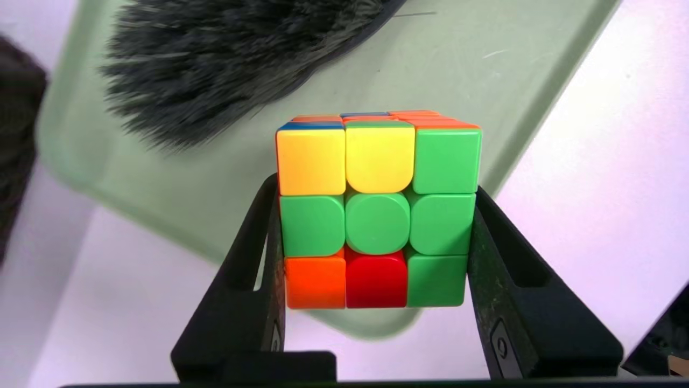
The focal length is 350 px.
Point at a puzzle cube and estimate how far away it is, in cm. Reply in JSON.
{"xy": [377, 215], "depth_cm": 10.6}
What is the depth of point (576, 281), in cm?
22.5
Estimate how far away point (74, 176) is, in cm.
22.6
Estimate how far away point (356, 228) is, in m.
0.108
